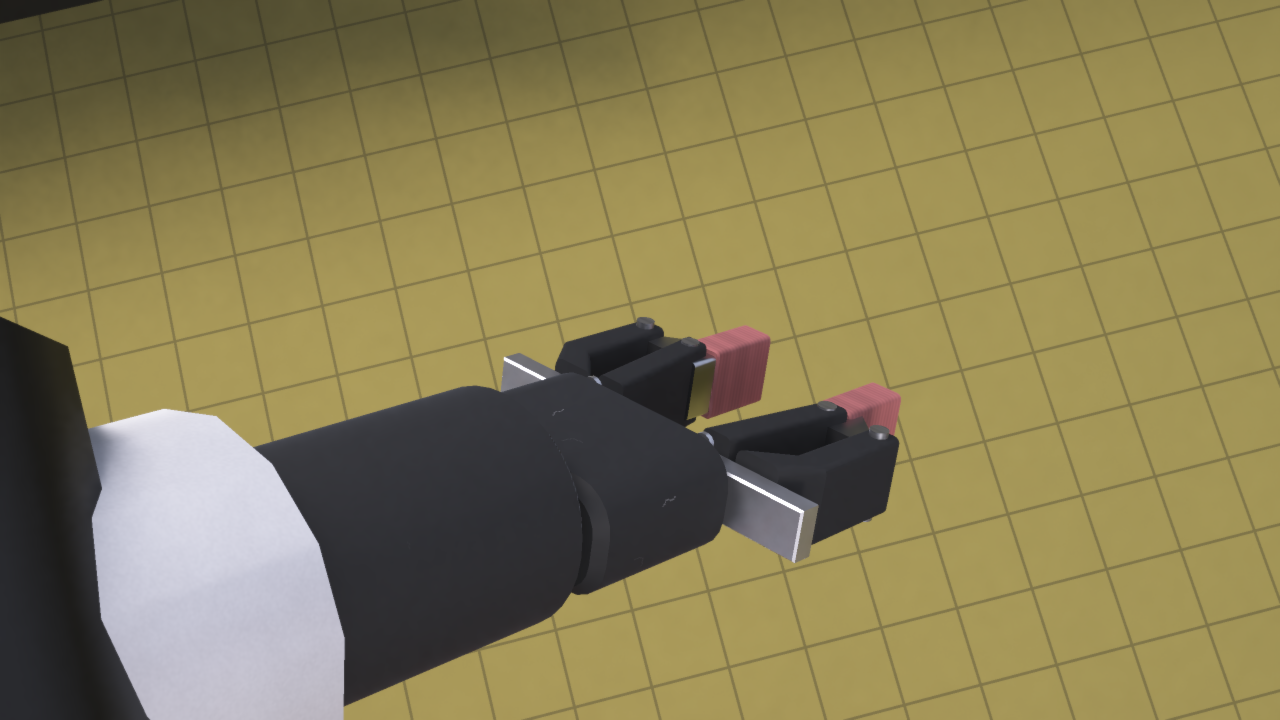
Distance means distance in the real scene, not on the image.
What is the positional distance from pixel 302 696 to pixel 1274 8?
1.745 ft

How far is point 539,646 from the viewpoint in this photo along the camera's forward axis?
630 millimetres

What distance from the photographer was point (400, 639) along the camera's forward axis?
0.334 metres

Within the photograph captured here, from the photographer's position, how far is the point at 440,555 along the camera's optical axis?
338mm

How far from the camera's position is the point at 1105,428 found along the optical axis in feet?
2.141

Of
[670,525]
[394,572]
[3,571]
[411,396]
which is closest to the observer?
[3,571]

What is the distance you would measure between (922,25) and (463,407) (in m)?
0.391

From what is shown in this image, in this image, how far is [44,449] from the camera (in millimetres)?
281

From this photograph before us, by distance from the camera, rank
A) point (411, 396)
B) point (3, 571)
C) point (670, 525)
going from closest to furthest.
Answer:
point (3, 571), point (670, 525), point (411, 396)

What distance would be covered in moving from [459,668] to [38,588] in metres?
0.370

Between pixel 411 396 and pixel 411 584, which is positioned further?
pixel 411 396

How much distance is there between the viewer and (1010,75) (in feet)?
2.277

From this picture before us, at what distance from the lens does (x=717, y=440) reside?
0.404 metres

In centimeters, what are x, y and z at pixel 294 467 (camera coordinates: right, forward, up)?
(-6.2, 33.1, -1.9)

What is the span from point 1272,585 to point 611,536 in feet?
1.156

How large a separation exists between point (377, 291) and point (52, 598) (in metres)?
0.406

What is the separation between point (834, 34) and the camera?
2.295 ft

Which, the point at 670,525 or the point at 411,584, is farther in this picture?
the point at 670,525

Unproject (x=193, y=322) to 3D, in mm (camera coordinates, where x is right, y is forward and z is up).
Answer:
(-162, 666, 14)

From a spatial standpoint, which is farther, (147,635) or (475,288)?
(475,288)

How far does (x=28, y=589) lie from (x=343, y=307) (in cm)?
40.6

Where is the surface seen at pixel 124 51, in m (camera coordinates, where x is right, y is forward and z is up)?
(-0.196, 0.698, 0.117)

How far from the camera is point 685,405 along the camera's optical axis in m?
0.449
